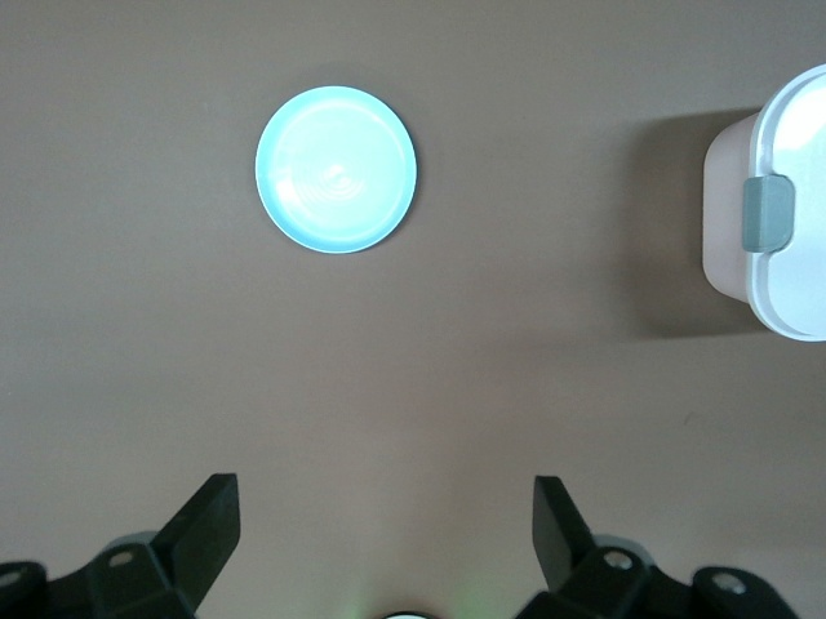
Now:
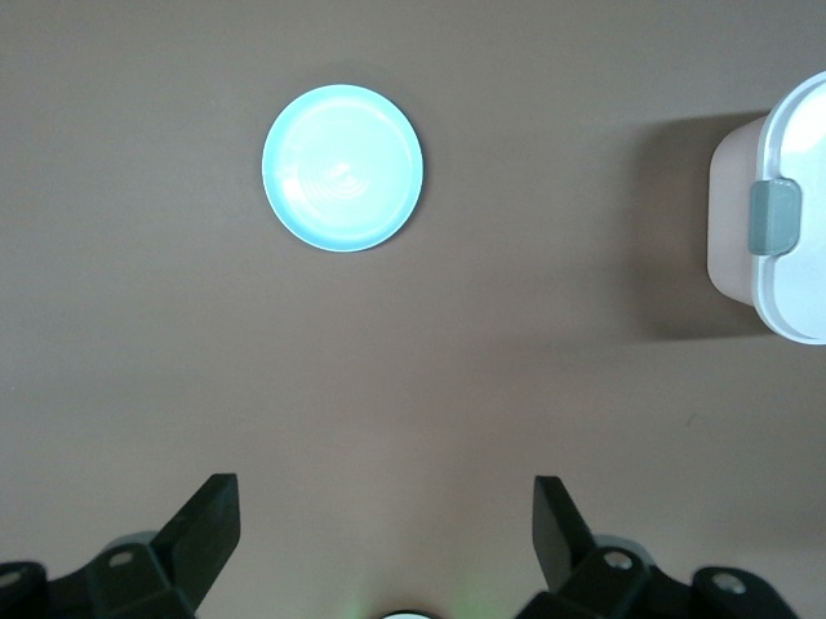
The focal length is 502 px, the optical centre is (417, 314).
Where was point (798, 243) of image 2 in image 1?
[791, 239]
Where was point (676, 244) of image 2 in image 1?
[672, 242]
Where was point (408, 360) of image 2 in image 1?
[404, 361]
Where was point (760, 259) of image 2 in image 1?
[754, 256]
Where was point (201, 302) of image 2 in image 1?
[197, 305]
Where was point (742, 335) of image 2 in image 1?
[738, 333]
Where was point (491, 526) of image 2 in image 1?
[489, 527]
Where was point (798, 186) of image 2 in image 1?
[791, 182]
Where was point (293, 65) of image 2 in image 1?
[286, 67]
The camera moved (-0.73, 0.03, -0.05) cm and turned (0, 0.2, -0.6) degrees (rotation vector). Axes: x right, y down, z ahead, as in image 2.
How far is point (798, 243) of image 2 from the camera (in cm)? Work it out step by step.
In image 1: (791, 239)
Lens distortion: small
Corrected for the turn = (791, 239) rotated by (0, -0.2, 0.6) degrees = (789, 243)
Parallax in x = 789 - 798 = -9 px, too small to triangulate
Estimated depth ≈ 43.2 cm
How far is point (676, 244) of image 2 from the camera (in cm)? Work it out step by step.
In image 1: (672, 242)
Lens distortion: small
Corrected for the turn = (672, 242) rotated by (0, -0.2, 0.6) degrees = (671, 245)
Parallax in x = 671 - 676 = -5 px, too small to triangulate
Estimated depth ≈ 58.9 cm
